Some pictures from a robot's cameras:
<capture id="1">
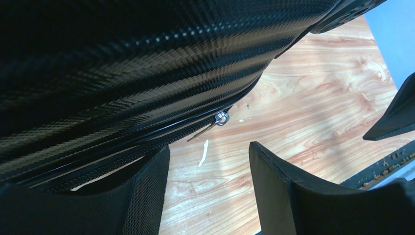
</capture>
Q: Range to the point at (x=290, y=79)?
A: Approximately 35.2 centimetres
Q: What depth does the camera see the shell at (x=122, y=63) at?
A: Approximately 4.4 centimetres
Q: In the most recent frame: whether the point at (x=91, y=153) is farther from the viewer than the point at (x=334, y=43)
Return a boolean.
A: False
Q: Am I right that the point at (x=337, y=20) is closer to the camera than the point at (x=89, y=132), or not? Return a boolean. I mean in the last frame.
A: False
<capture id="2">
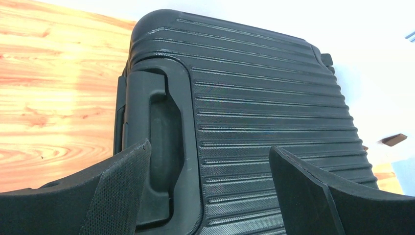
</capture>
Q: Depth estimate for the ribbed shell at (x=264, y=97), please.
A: Approximately 28.6 centimetres
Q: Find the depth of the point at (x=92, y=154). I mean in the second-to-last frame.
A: Approximately 8.7 centimetres
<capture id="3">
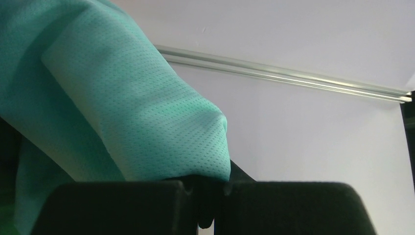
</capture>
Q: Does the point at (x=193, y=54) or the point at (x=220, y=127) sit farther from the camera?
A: The point at (x=193, y=54)
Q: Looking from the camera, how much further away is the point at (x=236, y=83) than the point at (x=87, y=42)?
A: Approximately 43.7 centimetres
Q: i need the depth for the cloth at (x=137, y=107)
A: Approximately 9.4 centimetres
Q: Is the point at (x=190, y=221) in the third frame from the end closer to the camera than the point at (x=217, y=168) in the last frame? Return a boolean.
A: False
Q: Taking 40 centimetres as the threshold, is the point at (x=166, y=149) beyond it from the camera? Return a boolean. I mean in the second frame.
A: False
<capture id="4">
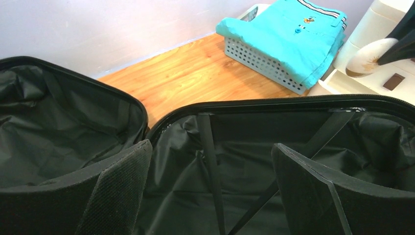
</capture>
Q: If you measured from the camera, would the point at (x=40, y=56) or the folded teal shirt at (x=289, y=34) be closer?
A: The point at (x=40, y=56)
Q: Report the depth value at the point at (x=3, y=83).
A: Approximately 45.6 centimetres
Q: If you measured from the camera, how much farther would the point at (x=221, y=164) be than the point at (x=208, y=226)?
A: Approximately 6.3 centimetres
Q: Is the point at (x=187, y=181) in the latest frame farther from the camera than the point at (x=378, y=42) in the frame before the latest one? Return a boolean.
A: False
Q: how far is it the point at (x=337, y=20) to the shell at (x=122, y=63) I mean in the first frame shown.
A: Approximately 14.2 centimetres
